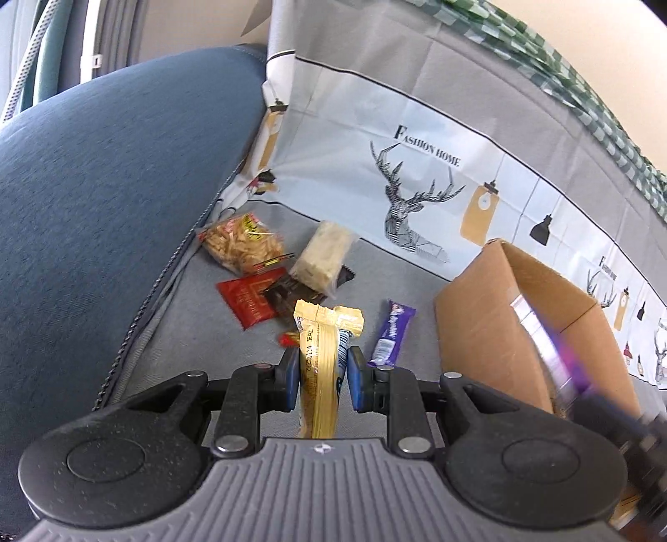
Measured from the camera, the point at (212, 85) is 28.3 centimetres away.
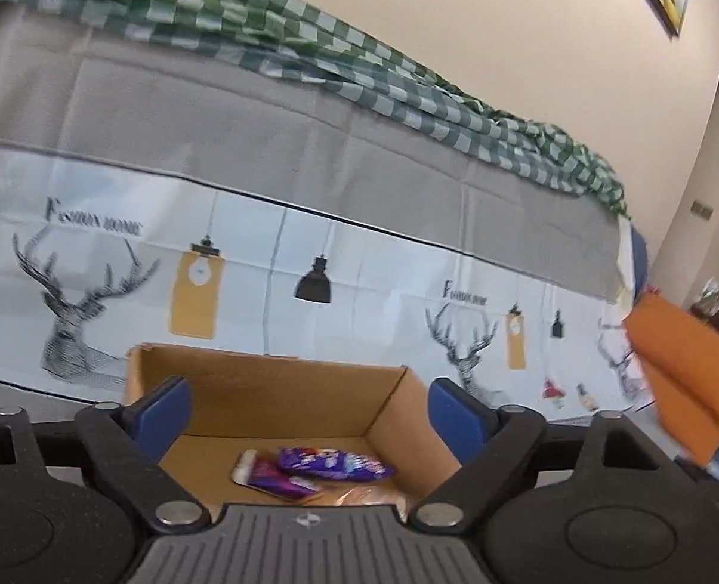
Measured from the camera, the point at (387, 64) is 67.6 centimetres away.
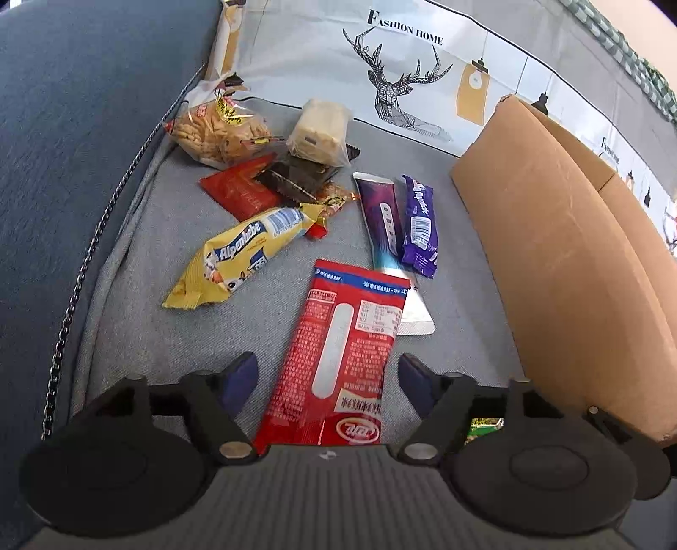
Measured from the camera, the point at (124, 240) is 17.5 centimetres away.
